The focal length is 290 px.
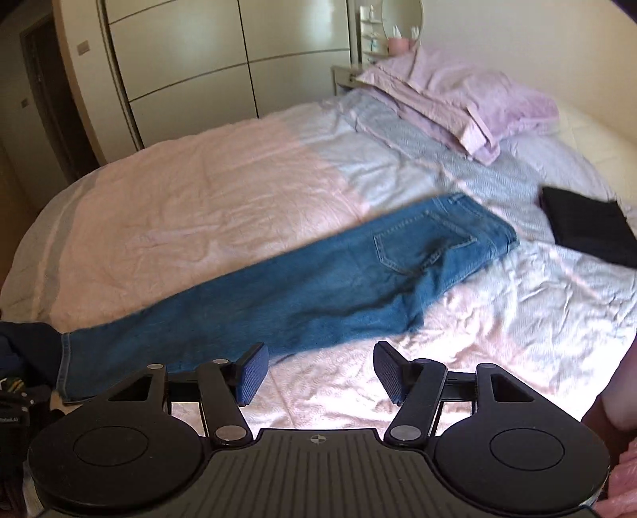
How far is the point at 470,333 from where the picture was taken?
0.400 metres

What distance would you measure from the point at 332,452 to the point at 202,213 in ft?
2.258

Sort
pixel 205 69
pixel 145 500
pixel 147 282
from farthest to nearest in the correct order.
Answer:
pixel 205 69, pixel 147 282, pixel 145 500

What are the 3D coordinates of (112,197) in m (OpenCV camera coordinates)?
(-0.633, -0.237, 0.744)

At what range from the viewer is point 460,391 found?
8.2cm

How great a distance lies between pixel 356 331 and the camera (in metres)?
0.412

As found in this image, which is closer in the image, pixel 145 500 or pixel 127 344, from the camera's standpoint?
pixel 145 500

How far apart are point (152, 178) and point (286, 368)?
76.6cm

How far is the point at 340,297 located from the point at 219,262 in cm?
24.7

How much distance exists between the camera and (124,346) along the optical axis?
42.0 centimetres

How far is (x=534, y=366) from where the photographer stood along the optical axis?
1.143 ft

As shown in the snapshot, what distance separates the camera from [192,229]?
2.040 feet

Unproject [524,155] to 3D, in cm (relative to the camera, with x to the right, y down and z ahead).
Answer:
(65.3, -36.8, 69.6)

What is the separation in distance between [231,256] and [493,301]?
1.599 feet

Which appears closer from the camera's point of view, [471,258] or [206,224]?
[471,258]

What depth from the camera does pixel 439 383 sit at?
0.262 feet

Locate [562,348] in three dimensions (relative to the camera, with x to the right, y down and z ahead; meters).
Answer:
(0.416, 0.126, 0.355)

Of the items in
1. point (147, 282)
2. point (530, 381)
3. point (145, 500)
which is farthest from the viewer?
point (147, 282)

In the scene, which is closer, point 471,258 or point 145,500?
point 145,500

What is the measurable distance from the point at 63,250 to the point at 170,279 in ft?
1.439

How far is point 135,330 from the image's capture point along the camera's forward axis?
442mm

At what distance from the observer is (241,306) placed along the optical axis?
462mm
